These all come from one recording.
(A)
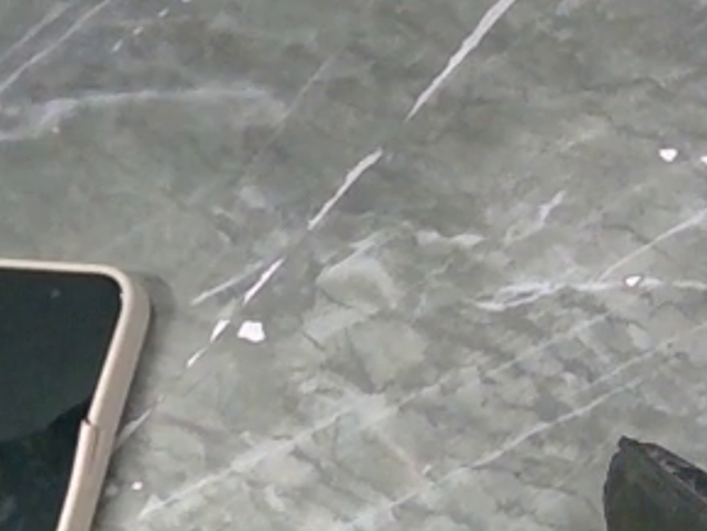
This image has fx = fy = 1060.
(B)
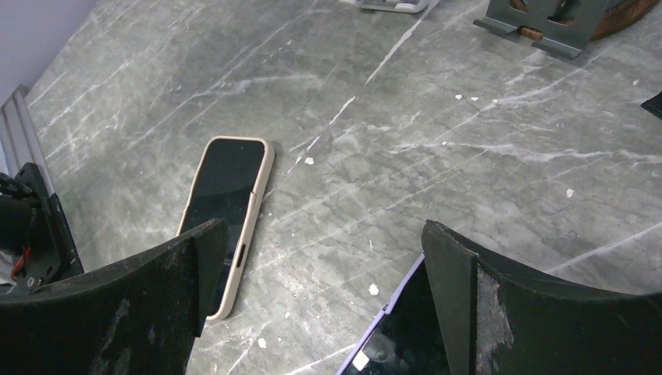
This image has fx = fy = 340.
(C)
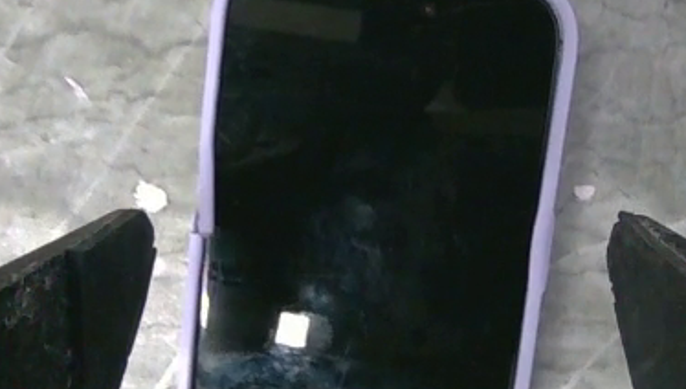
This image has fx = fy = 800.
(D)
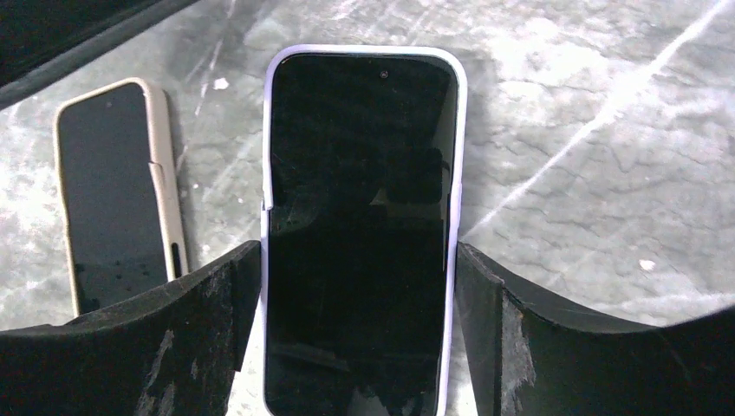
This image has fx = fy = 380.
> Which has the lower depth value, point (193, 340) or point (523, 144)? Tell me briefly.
Point (193, 340), I think.
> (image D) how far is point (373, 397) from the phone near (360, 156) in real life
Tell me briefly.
Close to 9.4 centimeters.
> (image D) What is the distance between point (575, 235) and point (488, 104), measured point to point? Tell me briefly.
About 6.0 centimeters, straight-line.
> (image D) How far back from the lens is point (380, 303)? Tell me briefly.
Roughly 14.3 centimeters from the viewpoint.
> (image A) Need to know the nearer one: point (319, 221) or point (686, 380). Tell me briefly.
Point (686, 380) is closer to the camera.
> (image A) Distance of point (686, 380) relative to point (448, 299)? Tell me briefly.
Approximately 6.5 centimeters.
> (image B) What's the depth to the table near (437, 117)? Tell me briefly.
24.0 centimeters.
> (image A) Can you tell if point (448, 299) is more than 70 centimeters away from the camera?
no
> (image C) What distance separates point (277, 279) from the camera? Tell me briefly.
17.4 centimeters.
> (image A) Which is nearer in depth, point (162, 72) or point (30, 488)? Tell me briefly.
The closer one is point (30, 488).
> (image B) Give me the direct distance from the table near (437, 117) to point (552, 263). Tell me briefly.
Straight line: 11.7 centimeters.
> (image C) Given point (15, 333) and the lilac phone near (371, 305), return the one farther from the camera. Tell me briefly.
Farther: the lilac phone near (371, 305)
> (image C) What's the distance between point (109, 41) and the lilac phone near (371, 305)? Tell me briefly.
I get 8.4 centimeters.
